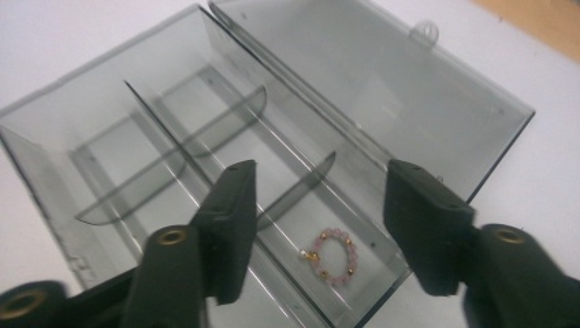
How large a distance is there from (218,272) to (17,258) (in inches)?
6.36

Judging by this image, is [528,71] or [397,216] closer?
[397,216]

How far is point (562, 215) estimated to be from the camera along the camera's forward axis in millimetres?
168

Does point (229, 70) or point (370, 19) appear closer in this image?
point (229, 70)

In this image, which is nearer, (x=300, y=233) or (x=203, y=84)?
(x=300, y=233)

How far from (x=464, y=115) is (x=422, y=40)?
6.5cm

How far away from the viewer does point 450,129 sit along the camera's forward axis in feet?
0.625

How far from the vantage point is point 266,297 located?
149mm

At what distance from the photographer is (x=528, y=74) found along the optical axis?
0.686 ft

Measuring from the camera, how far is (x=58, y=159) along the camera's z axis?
7.27 inches

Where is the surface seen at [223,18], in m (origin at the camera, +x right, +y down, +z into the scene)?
(-0.038, -0.085, 0.172)

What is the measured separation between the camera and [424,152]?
184 millimetres

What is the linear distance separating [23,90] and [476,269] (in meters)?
0.278

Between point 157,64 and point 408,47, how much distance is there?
175 mm

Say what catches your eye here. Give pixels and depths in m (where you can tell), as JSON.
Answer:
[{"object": "little pink bead bracelet", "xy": [333, 253]}, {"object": "box", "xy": [137, 170]}, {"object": "divider", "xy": [297, 187], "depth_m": 0.151}]

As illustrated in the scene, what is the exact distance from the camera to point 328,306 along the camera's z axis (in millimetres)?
146

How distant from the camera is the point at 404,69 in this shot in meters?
0.211

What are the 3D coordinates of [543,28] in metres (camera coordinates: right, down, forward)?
(0.207, -0.112, 0.240)
